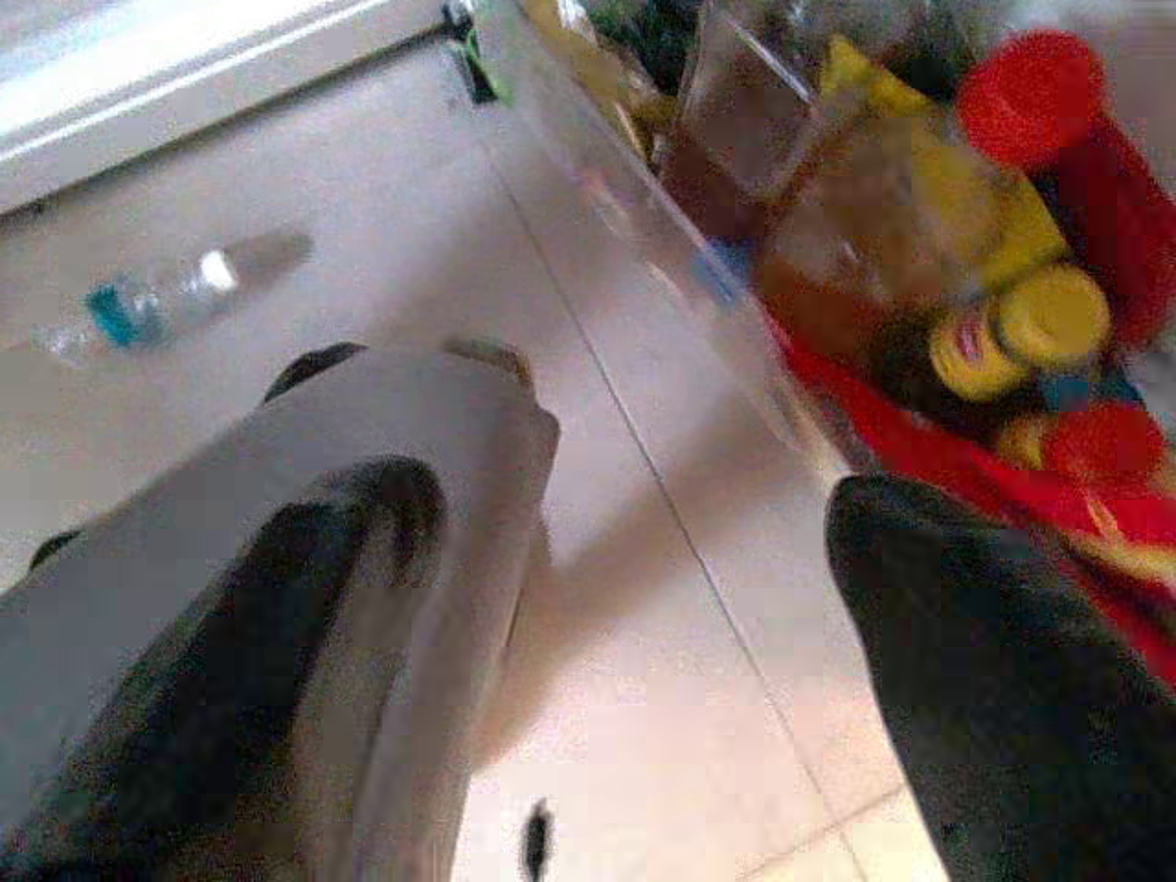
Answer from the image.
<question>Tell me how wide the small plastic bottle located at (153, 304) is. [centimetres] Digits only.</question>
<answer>5.6</answer>
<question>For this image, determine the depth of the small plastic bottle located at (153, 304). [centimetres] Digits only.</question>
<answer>57.4</answer>
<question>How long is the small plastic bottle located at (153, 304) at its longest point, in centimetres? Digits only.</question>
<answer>21.4</answer>
